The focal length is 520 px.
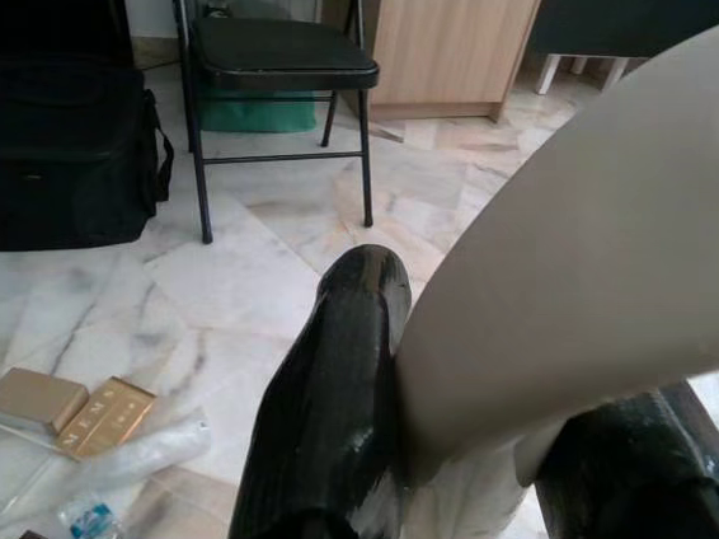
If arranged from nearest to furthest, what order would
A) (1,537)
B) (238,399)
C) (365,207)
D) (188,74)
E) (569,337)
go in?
(569,337), (1,537), (238,399), (188,74), (365,207)

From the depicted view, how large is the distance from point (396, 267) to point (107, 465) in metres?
0.811

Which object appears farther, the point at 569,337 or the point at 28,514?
the point at 28,514

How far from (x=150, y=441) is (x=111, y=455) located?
56 millimetres

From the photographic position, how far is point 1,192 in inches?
37.27

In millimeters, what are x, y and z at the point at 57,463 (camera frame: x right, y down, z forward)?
(-450, 289, 765)

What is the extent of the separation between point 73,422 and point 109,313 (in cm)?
23.9

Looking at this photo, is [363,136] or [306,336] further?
[363,136]

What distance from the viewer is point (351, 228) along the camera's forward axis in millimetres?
1263

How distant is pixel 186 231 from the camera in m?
1.170

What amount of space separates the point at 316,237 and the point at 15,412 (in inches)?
26.64

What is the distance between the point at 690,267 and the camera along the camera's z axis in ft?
0.155

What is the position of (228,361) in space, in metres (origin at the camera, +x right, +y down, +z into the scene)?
(-0.241, 0.169, 0.934)

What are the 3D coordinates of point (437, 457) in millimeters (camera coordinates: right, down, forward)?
(10, 23, 62)

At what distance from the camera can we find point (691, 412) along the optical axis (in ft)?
0.204

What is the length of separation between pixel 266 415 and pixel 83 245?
116.3 cm

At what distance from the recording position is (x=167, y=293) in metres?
1.029

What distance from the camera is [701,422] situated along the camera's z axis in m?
0.062

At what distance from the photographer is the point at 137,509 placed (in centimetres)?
73.5

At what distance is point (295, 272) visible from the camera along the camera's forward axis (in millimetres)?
1122

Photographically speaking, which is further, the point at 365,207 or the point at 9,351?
the point at 365,207

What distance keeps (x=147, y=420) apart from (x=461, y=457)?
878mm

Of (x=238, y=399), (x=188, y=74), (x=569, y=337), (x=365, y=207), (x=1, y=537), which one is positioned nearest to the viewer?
(x=569, y=337)
